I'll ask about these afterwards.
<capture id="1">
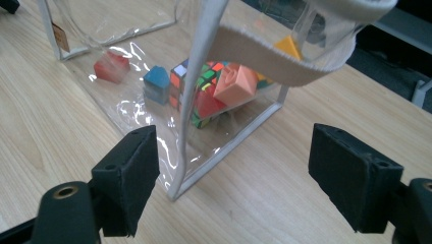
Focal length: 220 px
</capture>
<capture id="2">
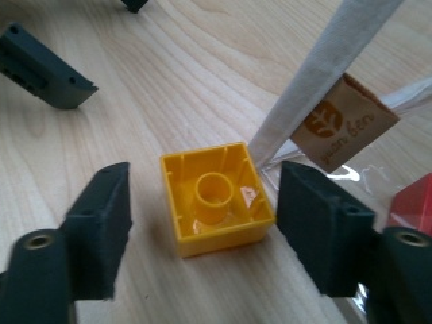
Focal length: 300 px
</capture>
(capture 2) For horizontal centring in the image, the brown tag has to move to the left.
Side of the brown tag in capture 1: left.
